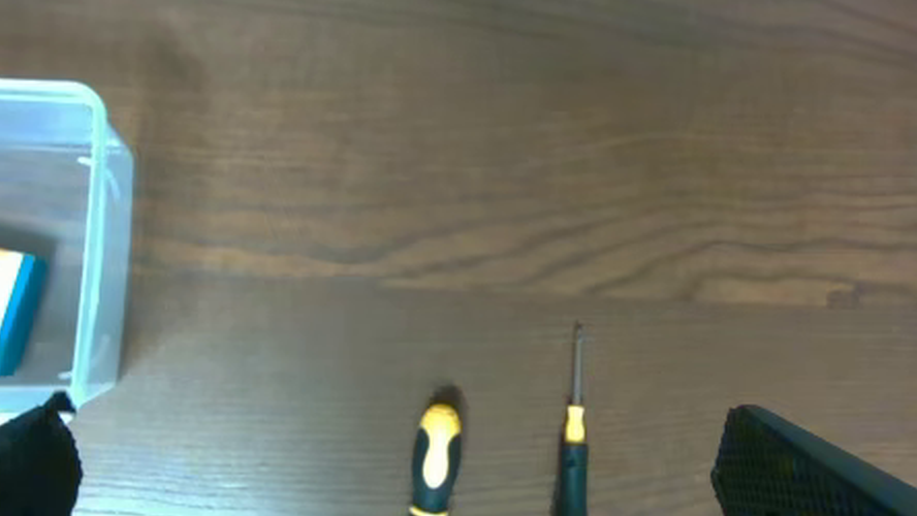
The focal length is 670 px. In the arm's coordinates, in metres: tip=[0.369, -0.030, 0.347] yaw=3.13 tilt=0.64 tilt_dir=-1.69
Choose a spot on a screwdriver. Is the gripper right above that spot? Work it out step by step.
Screwdriver: at (573, 459)
Where the gripper would land: (350, 381)
Error right in the image ≈ 0.145 m
Error up in the image ≈ -0.049 m
Image right, in the arm's axes = (cos(yaw), sin(yaw)) = (cos(3.13), sin(3.13)) = (-1.000, 0.012)
Image up, in the arm's axes = (-sin(yaw), cos(yaw)) = (-0.012, -1.000)
Move = error right × image right + error up × image up = 0.145 × (-1.000, 0.012) + (-0.049) × (-0.012, -1.000) = (-0.144, 0.051) m
New position = tip + move = (0.369, -0.030) + (-0.144, 0.051) = (0.225, 0.021) m
Length of the move = √((-0.144)² + 0.051²) = 0.153 m
Lined up (within 0.02 m)? 0.153 ≥ 0.02, so no
